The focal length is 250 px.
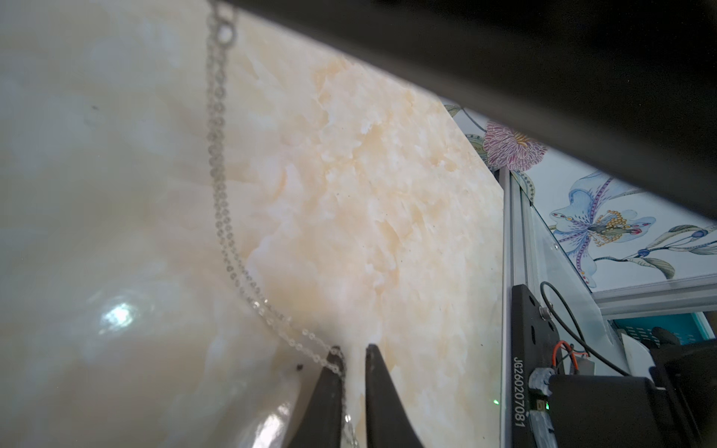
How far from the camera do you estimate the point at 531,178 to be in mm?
387

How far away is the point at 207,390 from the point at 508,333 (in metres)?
0.214

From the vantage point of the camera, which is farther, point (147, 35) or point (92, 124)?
point (147, 35)

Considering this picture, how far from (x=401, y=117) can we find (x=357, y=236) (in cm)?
13.0

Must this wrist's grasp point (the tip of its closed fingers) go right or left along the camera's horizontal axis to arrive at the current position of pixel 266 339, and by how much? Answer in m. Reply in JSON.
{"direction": "left", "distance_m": 0.032}

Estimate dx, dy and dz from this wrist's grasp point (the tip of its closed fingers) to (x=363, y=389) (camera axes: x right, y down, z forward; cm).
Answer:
(0.4, 1.8, 1.2)

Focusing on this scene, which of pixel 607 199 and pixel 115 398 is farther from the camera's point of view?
pixel 607 199

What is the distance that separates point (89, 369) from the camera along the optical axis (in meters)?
0.062

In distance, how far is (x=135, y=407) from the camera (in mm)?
65

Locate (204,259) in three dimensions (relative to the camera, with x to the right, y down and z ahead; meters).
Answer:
(-0.052, 0.013, 0.087)

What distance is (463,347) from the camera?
160mm

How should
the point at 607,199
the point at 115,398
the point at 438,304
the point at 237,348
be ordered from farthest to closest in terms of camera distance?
the point at 607,199
the point at 438,304
the point at 237,348
the point at 115,398

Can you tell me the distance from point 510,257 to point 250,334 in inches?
10.55

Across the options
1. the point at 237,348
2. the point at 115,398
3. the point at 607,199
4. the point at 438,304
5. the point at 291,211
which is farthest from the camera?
the point at 607,199

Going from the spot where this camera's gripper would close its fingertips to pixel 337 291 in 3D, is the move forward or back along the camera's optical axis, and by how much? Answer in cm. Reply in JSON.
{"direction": "forward", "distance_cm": 2.1}

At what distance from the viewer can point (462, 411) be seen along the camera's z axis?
13.8 cm

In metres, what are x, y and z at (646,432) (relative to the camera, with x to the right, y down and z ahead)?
(0.156, 0.108, 0.134)

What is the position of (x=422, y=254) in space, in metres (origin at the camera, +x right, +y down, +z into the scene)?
(0.045, 0.022, 0.167)

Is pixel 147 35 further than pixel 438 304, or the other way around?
pixel 438 304

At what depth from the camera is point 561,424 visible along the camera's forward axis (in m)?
0.155

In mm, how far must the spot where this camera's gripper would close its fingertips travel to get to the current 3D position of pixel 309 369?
18

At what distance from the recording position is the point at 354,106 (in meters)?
0.180

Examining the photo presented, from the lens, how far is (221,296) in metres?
0.086

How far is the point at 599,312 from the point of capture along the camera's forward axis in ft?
1.364

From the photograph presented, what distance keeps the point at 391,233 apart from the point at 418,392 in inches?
3.09

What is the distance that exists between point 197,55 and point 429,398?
0.190m

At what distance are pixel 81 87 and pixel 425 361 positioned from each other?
0.177m
